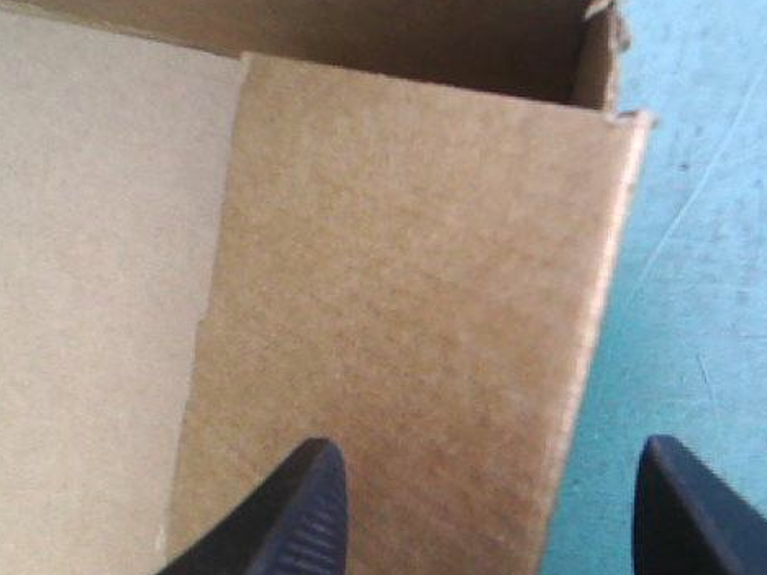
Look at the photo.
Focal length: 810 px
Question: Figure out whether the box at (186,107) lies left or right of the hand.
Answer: Left

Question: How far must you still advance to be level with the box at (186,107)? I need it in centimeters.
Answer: About 12.0cm

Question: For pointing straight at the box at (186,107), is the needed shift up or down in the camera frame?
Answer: Up

